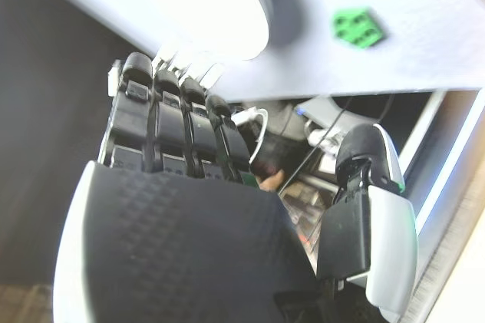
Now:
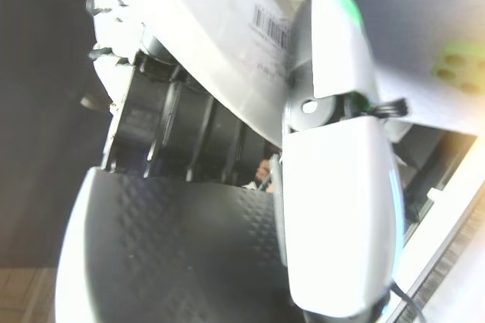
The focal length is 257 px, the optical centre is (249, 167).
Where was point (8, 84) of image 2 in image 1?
[15, 92]
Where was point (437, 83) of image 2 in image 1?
[342, 47]
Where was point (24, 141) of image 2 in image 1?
[24, 145]
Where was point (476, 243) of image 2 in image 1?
[415, 197]
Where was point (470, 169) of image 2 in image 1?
[410, 144]
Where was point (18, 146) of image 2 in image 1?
[18, 150]
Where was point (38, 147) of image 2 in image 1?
[36, 151]
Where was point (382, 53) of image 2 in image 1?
[305, 29]
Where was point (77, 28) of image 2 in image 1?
[79, 46]
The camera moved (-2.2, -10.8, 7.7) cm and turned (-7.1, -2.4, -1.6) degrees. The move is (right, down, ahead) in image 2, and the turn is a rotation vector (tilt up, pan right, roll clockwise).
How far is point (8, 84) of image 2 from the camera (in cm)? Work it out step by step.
Same point in image 1: (15, 92)
Lens distortion: too large to triangulate
Depth by eye ~ 61.3 cm
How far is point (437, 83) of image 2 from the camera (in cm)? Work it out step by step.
Same point in image 1: (342, 47)
Lens distortion: small
Without the rotation = (342, 47) rotated by (7.1, 2.4, 1.6) degrees = (366, 6)
Parallax in y = 6 - 83 = -77 px
Pixels from centre = 6 - 167 = -161 px
Depth = (focal length * move down - pixels from centre * move ahead) / parallax = (257 * (-10.8) - (-161) * 7.7) / (-77) = (-2775.6 - (-1239.7)) / (-77) = -1535.9 / (-77) = 19.9 cm
